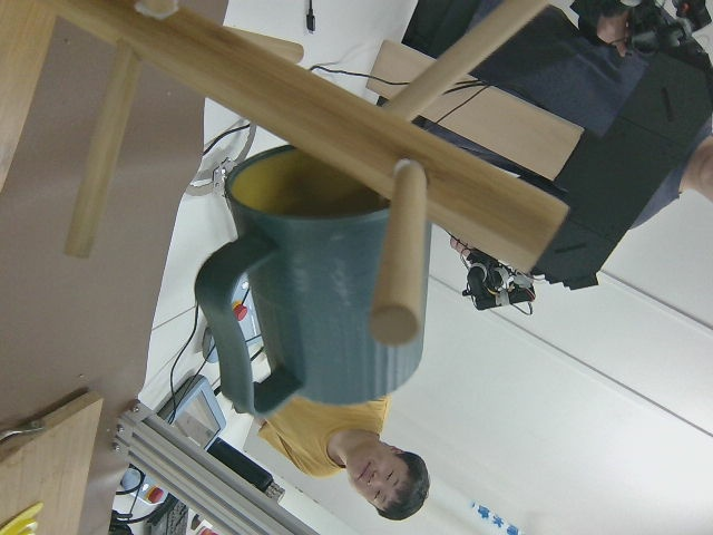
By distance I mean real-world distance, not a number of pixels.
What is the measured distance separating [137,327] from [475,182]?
46.8cm

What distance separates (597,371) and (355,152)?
86.12 inches

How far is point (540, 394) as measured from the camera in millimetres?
2244

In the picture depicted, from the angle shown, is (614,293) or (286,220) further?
(614,293)

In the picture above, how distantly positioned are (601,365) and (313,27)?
1806 mm

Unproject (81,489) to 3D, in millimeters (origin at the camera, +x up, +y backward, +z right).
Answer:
(-244, -575, -307)

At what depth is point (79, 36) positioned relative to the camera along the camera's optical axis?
307 millimetres

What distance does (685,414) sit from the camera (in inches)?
76.41

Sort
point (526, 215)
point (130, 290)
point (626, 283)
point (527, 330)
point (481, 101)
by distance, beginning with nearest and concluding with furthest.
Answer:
point (526, 215)
point (130, 290)
point (481, 101)
point (626, 283)
point (527, 330)

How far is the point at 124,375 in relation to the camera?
55.5cm

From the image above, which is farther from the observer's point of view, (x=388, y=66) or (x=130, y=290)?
(x=388, y=66)

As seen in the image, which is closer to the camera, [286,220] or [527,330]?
[286,220]

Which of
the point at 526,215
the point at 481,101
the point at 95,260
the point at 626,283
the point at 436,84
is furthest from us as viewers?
the point at 626,283

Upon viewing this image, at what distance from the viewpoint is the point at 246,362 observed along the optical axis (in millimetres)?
176

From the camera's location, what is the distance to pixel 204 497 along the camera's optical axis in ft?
1.876

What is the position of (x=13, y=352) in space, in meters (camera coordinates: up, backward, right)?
(-0.063, -0.396, -0.263)

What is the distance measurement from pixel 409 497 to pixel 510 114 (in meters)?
1.185

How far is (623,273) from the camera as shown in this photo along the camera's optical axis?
185.8cm

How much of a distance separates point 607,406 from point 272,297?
225.9 centimetres

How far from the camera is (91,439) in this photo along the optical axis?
0.536 metres

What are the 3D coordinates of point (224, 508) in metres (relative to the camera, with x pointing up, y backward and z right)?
(-0.260, -0.565, -0.145)

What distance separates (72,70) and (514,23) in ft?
0.895

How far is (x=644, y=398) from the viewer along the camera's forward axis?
2019 mm
